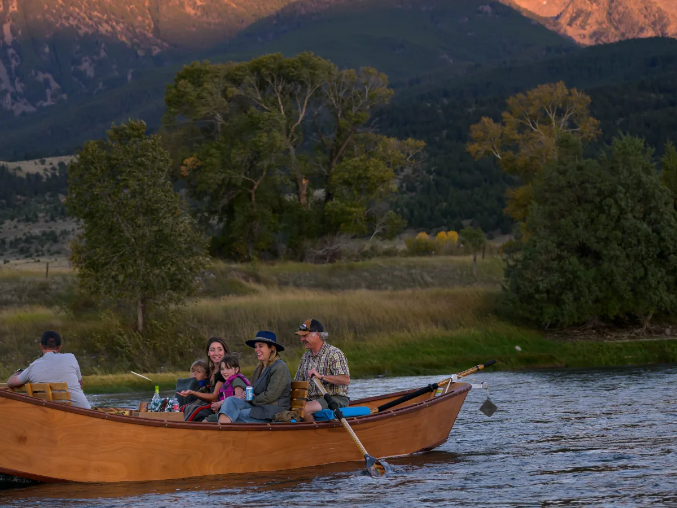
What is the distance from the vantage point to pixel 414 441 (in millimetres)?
18654

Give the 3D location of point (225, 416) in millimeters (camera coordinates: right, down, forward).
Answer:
(-1687, 2419, 16333)

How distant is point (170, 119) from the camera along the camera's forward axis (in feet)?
188

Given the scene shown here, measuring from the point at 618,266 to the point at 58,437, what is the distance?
88.9 ft

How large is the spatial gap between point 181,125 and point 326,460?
1697 inches

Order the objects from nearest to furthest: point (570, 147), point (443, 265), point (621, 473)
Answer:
point (621, 473) → point (570, 147) → point (443, 265)

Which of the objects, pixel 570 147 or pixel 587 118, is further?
pixel 587 118

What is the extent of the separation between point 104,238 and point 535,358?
14265 mm

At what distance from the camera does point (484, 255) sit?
196ft

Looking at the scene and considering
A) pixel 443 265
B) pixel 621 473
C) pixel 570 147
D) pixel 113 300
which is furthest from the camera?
pixel 443 265

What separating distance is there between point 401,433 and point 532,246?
72.6 ft

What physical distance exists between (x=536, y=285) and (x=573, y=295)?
1.28 m

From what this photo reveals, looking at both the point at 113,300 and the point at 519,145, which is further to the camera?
the point at 519,145

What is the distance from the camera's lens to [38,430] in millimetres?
15005

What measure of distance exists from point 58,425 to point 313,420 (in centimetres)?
411

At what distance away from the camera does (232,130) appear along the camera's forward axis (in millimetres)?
56367

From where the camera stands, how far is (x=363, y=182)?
2283 inches

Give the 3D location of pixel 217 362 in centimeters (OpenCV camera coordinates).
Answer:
(-191, 170, 1725)

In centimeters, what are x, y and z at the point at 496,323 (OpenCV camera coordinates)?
(550, 241, 3852)

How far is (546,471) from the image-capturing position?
53.8 feet

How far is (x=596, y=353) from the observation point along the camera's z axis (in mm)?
35786

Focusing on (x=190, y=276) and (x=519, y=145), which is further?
(x=519, y=145)

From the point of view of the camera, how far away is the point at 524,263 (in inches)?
1545
